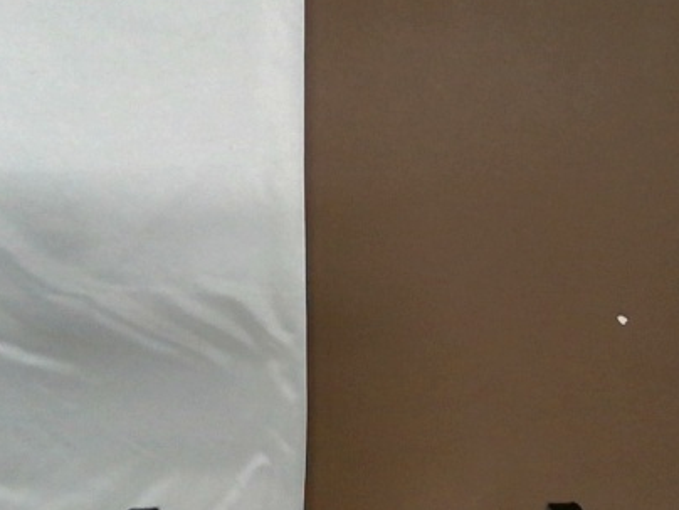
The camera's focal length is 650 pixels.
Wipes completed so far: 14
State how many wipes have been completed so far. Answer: 14 wipes
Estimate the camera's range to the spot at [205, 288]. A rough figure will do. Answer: 60 cm
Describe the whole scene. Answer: The view is split between a pale, silvery-white wrinkled sheet on the left and a plain brown surface on the right. A tiny white speck sits on the brown side, and small dark tips show at the bottom edge, probably parts of the gripper.
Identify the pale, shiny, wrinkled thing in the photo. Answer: It looks like a sheet of smooth silvery-white fabric or similar material.
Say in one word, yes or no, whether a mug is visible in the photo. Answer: No
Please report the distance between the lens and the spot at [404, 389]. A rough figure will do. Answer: 62 cm
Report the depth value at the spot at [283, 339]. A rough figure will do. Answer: 61 cm
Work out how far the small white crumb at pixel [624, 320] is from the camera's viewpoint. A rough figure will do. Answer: 60 cm
